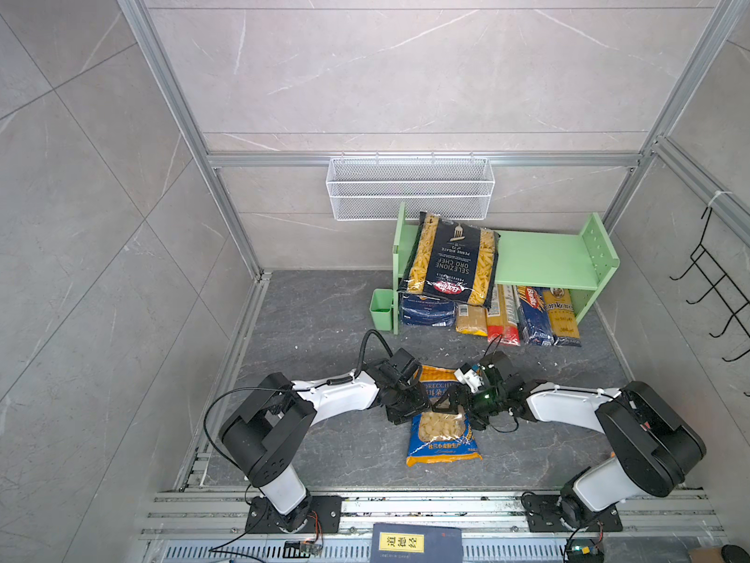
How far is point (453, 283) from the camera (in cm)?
77.4
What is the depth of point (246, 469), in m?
0.446
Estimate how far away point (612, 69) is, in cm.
78.6
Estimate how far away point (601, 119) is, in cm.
87.4
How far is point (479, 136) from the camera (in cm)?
90.2
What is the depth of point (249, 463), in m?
0.447
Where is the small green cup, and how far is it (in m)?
(381, 303), 1.089 m
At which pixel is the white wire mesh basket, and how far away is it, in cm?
(365, 195), 89.7 cm
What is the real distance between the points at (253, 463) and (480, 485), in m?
0.558
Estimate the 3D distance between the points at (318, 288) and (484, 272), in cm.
61.6
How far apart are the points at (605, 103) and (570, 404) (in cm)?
74.8
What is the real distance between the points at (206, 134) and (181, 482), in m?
0.882
